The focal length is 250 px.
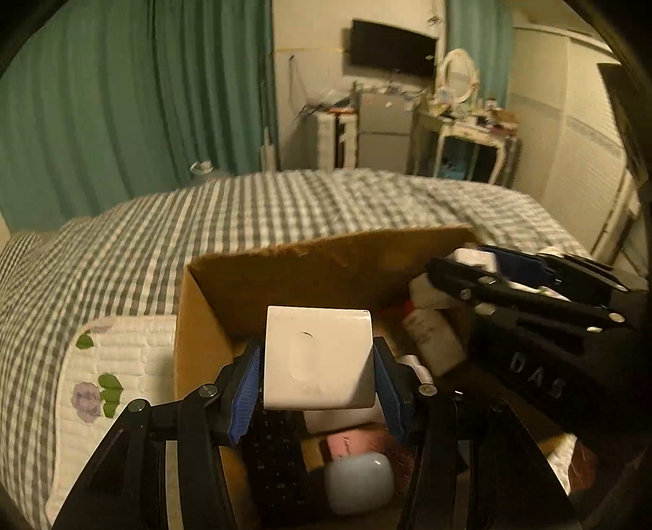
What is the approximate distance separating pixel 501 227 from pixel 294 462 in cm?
43.6

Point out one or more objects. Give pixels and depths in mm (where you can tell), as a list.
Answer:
- white bottle (431, 334): 203 mm
- wall TV (390, 49)
- brown cardboard box (285, 268): 158 mm
- white quilted floral pillow (114, 367): 173 mm
- pale rounded case (359, 482): 127 mm
- white square box (318, 359): 103 mm

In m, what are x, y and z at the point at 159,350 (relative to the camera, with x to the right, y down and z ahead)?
(-0.146, 0.067, 0.196)

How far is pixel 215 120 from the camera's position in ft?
5.223

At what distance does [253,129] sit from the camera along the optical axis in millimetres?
1720

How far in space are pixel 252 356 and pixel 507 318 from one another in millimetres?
92

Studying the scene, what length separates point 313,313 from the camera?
11.2cm

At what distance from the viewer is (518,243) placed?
305mm

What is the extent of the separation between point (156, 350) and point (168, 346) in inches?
0.53

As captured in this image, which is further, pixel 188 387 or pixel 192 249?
pixel 192 249

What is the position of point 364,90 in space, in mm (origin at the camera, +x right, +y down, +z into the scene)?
(330, -1284, 1334)

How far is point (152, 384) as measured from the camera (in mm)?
175

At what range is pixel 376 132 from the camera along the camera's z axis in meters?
1.487

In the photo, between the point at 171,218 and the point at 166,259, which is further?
the point at 171,218

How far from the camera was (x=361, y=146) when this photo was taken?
154.2 cm

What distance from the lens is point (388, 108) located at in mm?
1372

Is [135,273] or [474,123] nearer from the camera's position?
[135,273]

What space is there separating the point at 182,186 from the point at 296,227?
201.0 cm
